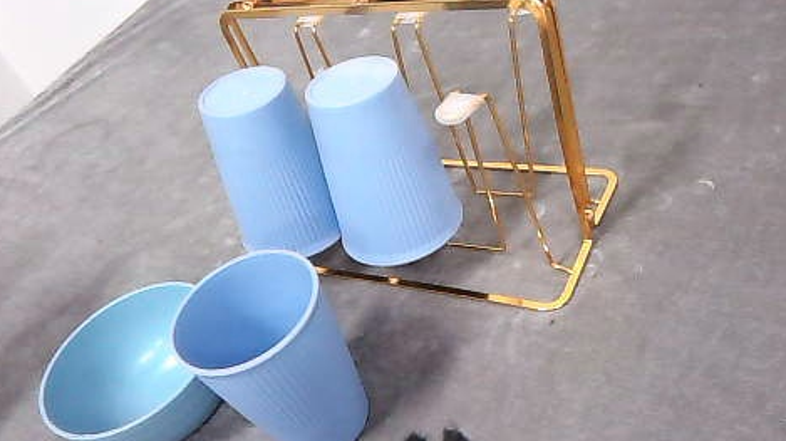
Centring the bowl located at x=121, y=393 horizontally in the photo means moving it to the right.
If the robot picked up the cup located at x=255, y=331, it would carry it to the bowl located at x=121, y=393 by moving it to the left in the frame.
